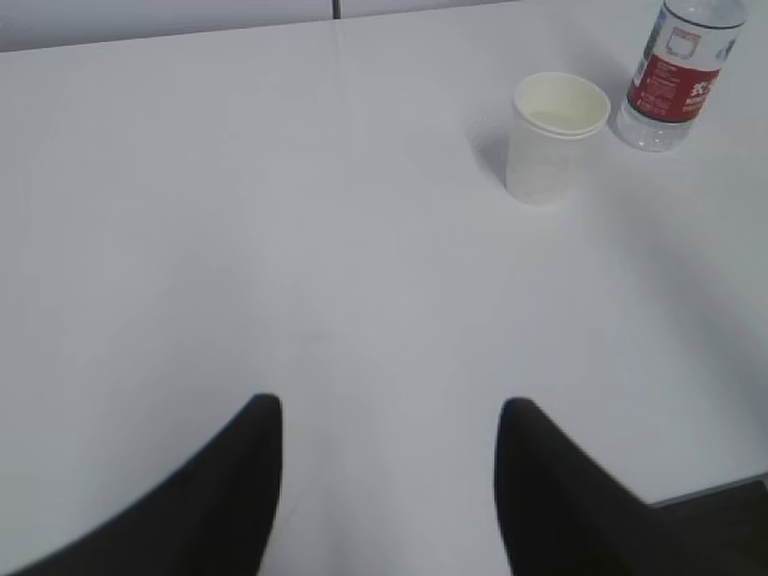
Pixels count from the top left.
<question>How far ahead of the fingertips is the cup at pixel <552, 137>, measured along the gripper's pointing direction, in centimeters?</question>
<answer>Around 32.8 centimeters forward.</answer>
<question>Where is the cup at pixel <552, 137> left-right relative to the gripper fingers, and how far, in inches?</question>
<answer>Just about 4.6 inches to the right.</answer>
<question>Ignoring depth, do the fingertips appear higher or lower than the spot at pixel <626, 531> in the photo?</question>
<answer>In the photo, the fingertips appear higher than the spot at pixel <626, 531>.</answer>
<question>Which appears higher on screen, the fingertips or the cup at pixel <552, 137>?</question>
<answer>The cup at pixel <552, 137> is higher in the picture.</answer>
